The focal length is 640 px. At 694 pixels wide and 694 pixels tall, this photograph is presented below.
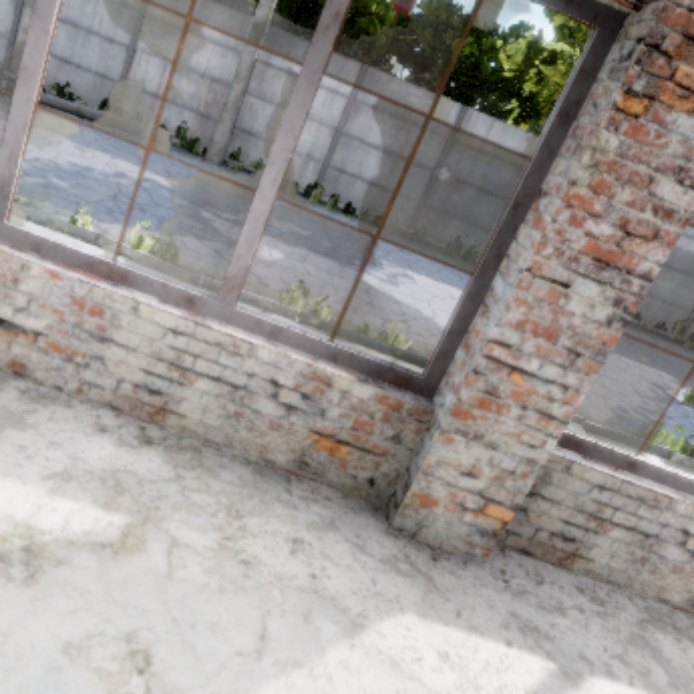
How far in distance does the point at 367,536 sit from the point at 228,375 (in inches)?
45.4

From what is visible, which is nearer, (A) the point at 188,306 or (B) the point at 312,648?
(B) the point at 312,648

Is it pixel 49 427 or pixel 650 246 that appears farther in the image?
pixel 49 427

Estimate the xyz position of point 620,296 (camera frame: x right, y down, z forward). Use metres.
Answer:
(1.33, -0.27, 3.21)

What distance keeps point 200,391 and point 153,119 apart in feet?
50.2

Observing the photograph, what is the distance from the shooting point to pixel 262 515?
342 cm

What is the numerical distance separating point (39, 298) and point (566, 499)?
3.19 metres

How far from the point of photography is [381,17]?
1963cm

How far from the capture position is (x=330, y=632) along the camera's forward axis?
296cm

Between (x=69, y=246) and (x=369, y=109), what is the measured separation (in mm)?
14762

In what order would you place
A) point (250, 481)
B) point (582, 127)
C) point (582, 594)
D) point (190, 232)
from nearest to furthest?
point (582, 127), point (250, 481), point (582, 594), point (190, 232)

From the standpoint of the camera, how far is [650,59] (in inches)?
108

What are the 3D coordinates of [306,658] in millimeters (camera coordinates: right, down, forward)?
(-176, 1256, 2790)

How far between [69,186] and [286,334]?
8429 millimetres

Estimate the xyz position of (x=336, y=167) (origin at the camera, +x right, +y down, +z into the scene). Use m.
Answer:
(-0.32, -5.03, 17.37)

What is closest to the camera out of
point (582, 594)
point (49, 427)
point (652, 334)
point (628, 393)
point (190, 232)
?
point (49, 427)

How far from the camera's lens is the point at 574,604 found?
12.8ft

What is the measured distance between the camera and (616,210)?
3.03m

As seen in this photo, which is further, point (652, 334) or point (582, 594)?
point (652, 334)

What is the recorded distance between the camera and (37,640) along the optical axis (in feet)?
7.73

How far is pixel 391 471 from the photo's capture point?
151 inches

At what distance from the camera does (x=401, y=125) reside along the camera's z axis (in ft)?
55.6

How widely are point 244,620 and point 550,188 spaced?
7.97 ft
